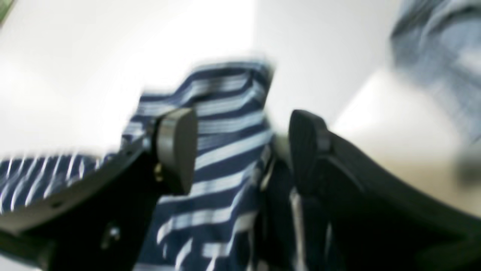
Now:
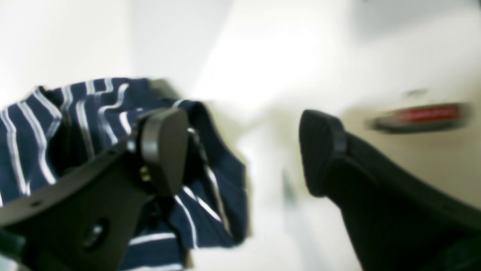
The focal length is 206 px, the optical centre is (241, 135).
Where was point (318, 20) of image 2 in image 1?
[410, 142]
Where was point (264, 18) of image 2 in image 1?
[358, 127]
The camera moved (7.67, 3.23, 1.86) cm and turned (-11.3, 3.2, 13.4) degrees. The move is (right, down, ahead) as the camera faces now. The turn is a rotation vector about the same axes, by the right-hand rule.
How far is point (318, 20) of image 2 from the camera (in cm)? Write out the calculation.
Same point in image 1: (410, 142)
Lens distortion: small
With the camera's turn undone = (410, 142) rotated by (11.3, -3.2, -13.4) degrees = (389, 64)
Shift in x = 389 - 318 = 71 px
Pixels from centre = 389 - 241 = 148 px
Depth = (focal length * move right - pixels from centre * move ahead) / shift = (206 * 7.67 - 148 * 1.86) / 71 = (1580.02 - 275.28) / 71 = 1304.74 / 71 = 18.4 cm
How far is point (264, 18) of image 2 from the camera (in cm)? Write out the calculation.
Same point in image 1: (358, 127)
Lens distortion: small
With the camera's turn undone = (358, 127) rotated by (11.3, -3.2, -13.4) degrees = (338, 60)
Shift in x = 338 - 264 = 74 px
Pixels from centre = 338 - 241 = 97 px
Depth = (focal length * move right - pixels from centre * move ahead) / shift = (206 * 7.67 - 97 * 1.86) / 74 = (1580.02 - 180.42) / 74 = 1399.6 / 74 = 18.9 cm
